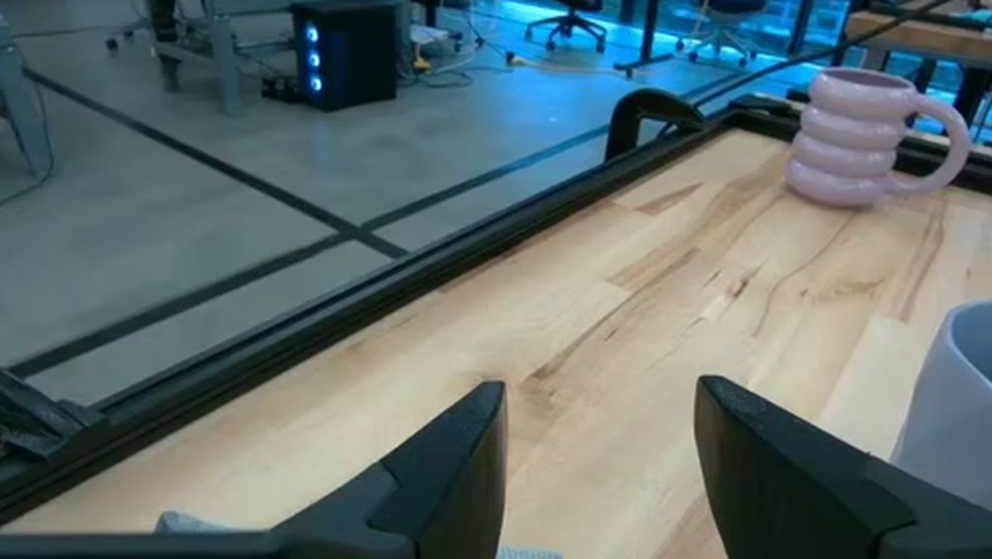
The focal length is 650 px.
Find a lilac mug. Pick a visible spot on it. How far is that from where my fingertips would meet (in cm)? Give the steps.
Where the fingertips would meet: at (599, 407), depth ~ 11.0 cm
Lilac mug: at (865, 100), depth ~ 52.6 cm
Forward = object depth - fingertip depth = 52.6 - 11.0 = 41.6 cm
Right of the fingertips ~ 25.9 cm
Down from the fingertips ~ -17.9 cm
Straight-line distance = sqrt(forward**2 + right**2 + down**2) = sqrt(41.6**2 + 25.9**2 + (-17.9)**2) = 52.2 cm
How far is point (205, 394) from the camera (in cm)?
29.9
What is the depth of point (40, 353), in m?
1.569
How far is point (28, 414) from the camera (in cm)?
25.6
